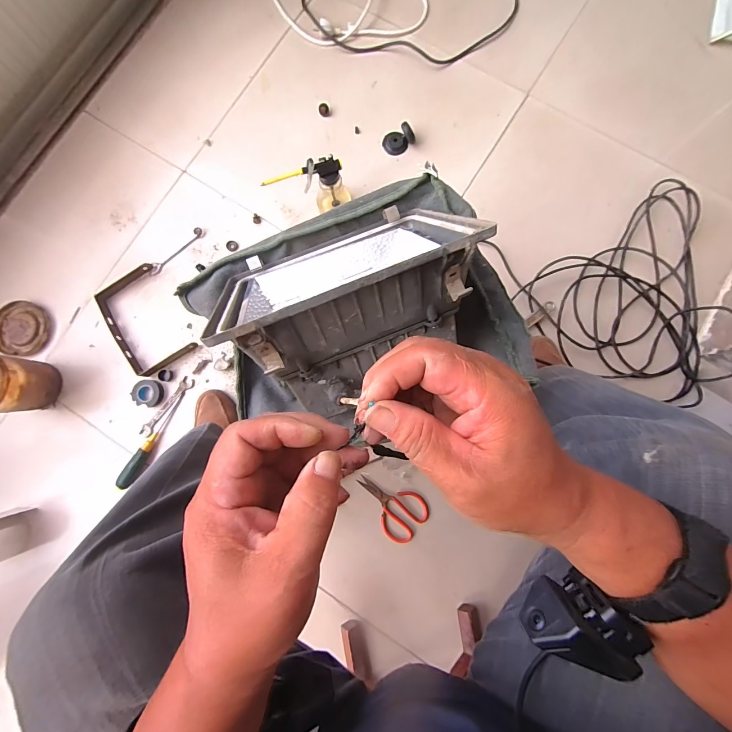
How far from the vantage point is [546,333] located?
0.697 meters

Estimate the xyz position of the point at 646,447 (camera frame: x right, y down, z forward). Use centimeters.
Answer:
(23.3, 6.8, 27.9)

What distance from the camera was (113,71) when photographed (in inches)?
31.33

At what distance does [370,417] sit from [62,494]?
0.941 metres

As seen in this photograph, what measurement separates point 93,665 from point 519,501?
305 millimetres

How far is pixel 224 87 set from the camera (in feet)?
2.569

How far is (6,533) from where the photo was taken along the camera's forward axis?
2.247ft

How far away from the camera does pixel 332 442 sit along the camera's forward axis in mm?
197

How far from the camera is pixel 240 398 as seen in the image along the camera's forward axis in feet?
1.455

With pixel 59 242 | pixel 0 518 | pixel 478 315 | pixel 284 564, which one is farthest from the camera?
pixel 59 242

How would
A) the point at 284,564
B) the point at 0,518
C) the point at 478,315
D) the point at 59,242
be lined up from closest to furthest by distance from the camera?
the point at 284,564 < the point at 478,315 < the point at 0,518 < the point at 59,242

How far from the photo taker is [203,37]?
796mm

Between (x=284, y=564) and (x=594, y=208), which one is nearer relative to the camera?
(x=284, y=564)

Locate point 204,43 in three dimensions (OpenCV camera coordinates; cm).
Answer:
(-38.3, -76.5, 79.5)

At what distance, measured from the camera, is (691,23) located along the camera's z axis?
777 millimetres

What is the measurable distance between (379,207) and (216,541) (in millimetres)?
400

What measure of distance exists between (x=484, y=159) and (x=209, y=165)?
633 mm

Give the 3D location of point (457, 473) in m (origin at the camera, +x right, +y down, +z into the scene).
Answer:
(0.044, 0.051, 0.161)

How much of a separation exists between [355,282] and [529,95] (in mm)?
856

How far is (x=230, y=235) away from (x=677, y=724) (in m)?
0.916

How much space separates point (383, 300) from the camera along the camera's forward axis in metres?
0.304

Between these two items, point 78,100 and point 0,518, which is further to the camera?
point 78,100

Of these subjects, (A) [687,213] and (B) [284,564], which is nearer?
(B) [284,564]
